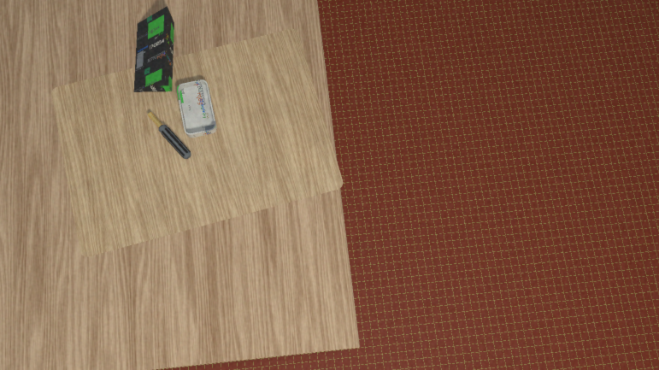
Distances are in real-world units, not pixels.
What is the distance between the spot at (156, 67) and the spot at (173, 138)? 0.122 metres.
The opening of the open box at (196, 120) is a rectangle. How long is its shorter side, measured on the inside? 0.049 metres.
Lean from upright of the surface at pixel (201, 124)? 90°.
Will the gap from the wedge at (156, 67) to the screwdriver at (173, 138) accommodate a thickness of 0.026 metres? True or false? True.
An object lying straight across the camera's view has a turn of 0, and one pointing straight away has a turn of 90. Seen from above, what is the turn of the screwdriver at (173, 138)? 47°.
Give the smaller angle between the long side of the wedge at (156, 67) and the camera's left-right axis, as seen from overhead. 88°.
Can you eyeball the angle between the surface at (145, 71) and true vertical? 48°.
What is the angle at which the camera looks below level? 77°.
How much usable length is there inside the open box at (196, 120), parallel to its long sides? 0.089 metres.
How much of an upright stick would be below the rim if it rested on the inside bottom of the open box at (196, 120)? 0.016 metres.
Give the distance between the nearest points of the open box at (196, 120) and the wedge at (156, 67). 0.012 metres.
